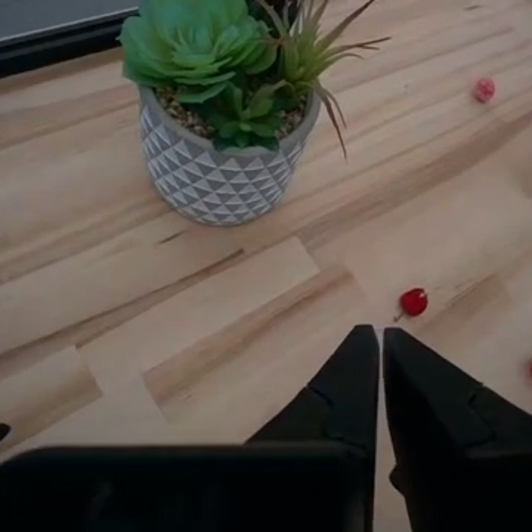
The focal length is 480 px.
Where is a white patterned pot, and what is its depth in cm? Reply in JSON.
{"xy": [222, 186], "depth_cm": 35.8}
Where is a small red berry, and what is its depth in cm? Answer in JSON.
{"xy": [413, 302], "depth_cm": 44.9}
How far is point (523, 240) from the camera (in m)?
0.53
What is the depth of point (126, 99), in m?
0.45
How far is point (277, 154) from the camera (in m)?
0.34
